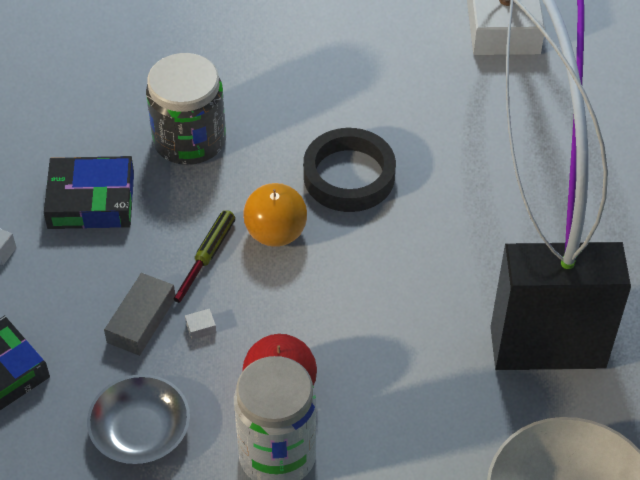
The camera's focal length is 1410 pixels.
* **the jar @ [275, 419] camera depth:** 1.24 meters
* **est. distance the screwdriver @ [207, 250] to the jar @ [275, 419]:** 0.30 meters
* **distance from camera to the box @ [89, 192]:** 1.52 meters
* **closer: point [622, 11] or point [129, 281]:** Point [129, 281]
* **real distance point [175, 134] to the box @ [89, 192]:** 0.11 meters
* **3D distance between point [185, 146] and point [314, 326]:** 0.26 meters
